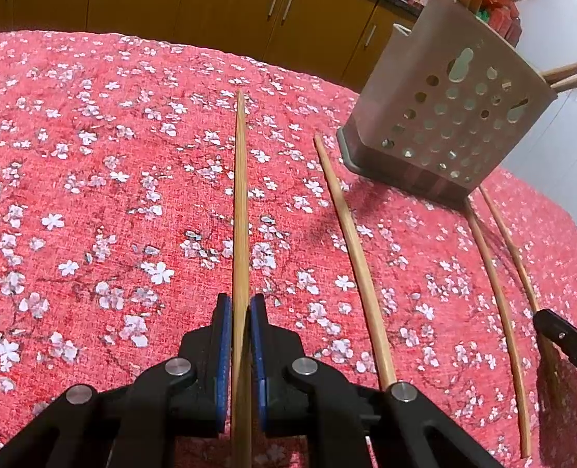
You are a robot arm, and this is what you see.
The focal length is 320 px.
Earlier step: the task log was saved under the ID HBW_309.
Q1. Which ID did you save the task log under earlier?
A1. The task log was saved under the ID HBW_309.

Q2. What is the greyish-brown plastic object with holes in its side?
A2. A utensil holder

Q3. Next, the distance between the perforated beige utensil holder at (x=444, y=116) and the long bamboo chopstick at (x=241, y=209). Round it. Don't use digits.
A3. Six inches.

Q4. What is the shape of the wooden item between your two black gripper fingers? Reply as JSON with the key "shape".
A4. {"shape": "long and thin"}

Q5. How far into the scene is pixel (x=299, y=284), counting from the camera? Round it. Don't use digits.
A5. Six inches.

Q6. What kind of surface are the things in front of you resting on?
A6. They are resting on a red surface with a white floral pattern.

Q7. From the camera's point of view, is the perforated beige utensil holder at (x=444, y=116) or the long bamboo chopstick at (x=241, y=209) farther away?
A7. The perforated beige utensil holder.

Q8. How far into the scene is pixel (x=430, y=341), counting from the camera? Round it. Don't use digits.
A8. Six inches.

